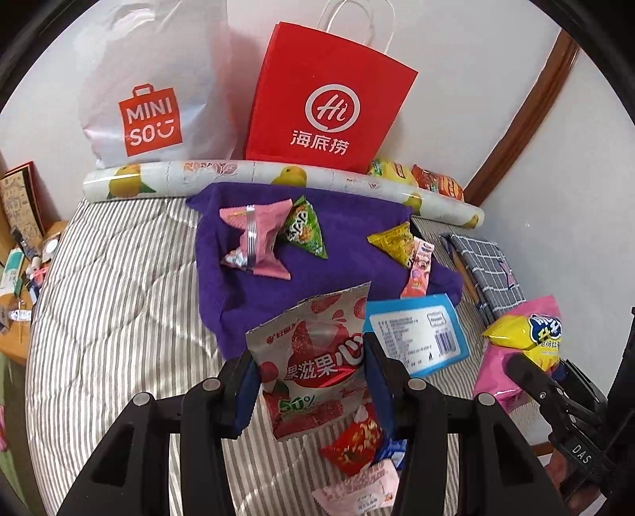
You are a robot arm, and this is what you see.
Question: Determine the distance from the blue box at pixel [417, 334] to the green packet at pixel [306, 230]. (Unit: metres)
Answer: roughly 0.18 metres

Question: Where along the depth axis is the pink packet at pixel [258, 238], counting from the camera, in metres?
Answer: 0.24 metres or so.

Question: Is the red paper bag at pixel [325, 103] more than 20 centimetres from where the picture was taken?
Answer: yes

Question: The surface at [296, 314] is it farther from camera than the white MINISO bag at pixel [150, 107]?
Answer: no

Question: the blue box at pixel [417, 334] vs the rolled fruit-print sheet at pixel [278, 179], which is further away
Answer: The rolled fruit-print sheet.

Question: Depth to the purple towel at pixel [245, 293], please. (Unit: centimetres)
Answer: About 26 centimetres from the camera.

